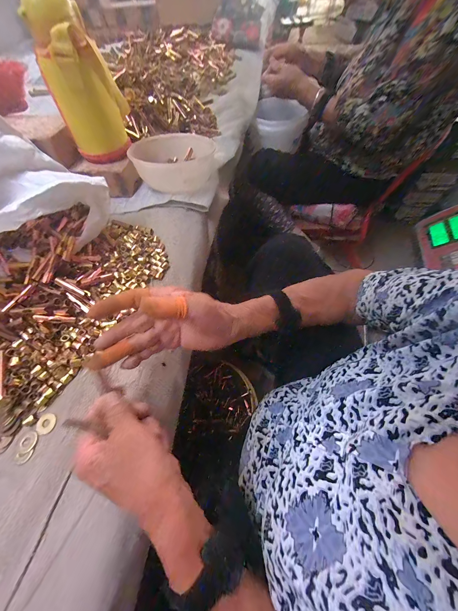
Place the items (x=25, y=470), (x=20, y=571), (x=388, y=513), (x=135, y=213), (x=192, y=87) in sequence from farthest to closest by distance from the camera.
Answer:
(x=192, y=87), (x=135, y=213), (x=25, y=470), (x=20, y=571), (x=388, y=513)

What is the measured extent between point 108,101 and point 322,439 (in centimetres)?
55.2

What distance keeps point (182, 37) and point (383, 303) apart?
101.1cm

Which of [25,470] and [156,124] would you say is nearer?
[25,470]

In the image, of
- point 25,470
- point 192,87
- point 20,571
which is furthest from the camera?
point 192,87

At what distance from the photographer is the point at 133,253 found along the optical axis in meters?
0.359

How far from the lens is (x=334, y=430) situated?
0.221 meters

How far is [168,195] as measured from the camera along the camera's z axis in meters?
0.414

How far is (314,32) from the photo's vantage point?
3.984 ft

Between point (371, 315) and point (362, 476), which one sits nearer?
point (362, 476)

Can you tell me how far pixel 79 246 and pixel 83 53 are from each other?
253mm

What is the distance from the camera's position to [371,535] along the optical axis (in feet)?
0.470

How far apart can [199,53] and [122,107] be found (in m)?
0.535

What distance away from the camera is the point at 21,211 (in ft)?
0.874

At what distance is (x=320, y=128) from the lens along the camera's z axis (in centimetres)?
63.7

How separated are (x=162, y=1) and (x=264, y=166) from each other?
660 millimetres

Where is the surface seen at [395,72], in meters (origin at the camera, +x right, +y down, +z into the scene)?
(0.316, -0.442, 0.426)

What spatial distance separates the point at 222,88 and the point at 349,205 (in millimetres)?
508

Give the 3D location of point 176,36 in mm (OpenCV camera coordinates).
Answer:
(-166, -857, 718)

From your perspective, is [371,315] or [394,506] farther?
[371,315]

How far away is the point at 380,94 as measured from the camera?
18.96 inches

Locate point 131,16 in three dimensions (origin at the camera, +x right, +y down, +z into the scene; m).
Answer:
(-0.336, -0.995, 0.775)

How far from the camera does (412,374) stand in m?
0.213
